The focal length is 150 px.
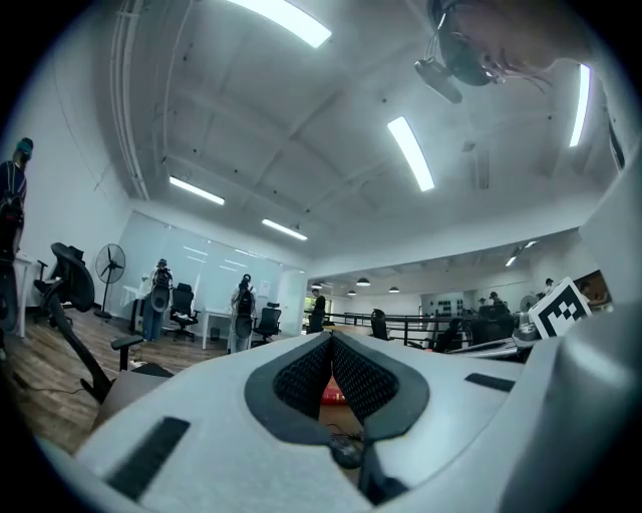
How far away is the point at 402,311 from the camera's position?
5622mm

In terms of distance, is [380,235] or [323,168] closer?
[323,168]

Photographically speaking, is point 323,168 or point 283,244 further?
point 283,244

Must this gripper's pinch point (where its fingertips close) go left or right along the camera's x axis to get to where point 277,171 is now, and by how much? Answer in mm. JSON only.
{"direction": "left", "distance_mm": 1101}

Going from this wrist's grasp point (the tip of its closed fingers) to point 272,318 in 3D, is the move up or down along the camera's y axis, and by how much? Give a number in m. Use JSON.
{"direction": "down", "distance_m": 1.492}

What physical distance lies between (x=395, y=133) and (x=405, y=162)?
154.1 cm

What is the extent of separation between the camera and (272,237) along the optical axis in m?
4.636

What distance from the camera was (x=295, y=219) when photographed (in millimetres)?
4584

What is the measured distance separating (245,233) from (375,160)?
3824 millimetres

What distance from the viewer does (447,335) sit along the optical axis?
1707 mm

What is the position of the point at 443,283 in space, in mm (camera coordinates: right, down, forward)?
(4736, 1070, 5155)

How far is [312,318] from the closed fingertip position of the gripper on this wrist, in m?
3.825

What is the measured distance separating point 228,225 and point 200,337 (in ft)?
9.662

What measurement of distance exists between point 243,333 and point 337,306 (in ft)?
16.932

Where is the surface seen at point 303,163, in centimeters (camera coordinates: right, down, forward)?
(-44.4, -184.4, 271.7)

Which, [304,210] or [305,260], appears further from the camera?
[305,260]

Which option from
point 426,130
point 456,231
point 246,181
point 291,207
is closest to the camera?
point 426,130

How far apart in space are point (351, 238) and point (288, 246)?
209.7 centimetres

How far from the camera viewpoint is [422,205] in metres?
3.066

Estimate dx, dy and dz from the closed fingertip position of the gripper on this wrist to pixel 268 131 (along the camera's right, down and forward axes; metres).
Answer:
(-0.993, -2.198, 1.962)

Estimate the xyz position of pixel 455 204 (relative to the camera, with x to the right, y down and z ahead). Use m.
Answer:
(2.739, -1.092, 2.528)

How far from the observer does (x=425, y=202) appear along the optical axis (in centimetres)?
303.5

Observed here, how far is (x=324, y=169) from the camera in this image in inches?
113.88

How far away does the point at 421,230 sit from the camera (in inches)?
116.13

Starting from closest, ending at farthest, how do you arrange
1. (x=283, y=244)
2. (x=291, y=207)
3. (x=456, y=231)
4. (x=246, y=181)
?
(x=456, y=231), (x=246, y=181), (x=291, y=207), (x=283, y=244)

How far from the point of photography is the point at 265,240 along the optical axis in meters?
4.464

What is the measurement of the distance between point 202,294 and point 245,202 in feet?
8.822
